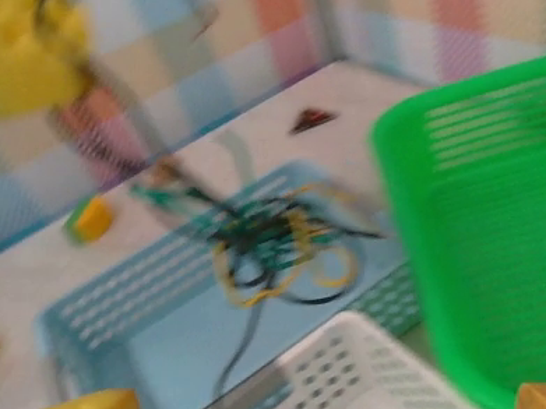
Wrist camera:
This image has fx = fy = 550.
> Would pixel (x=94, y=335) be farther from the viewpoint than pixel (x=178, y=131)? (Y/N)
N.
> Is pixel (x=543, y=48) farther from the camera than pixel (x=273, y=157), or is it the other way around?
Pixel (x=273, y=157).
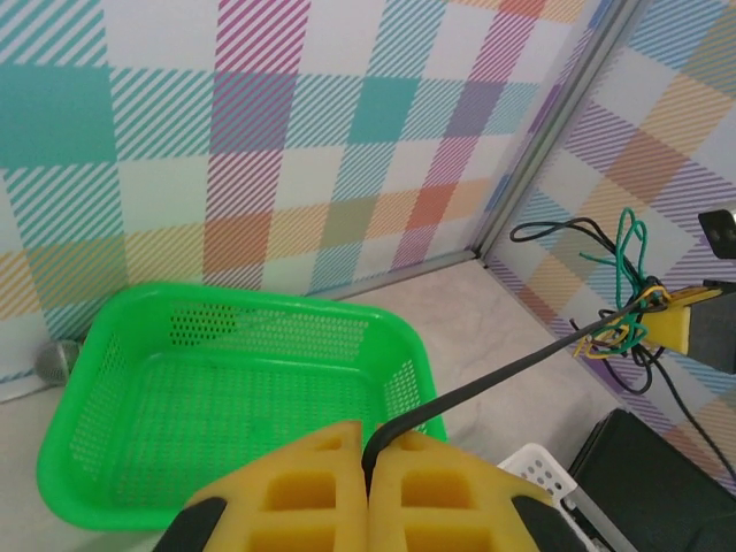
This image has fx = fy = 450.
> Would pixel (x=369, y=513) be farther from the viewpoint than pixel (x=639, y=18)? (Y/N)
N.
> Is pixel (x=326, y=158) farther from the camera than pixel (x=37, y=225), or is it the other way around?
Pixel (x=326, y=158).
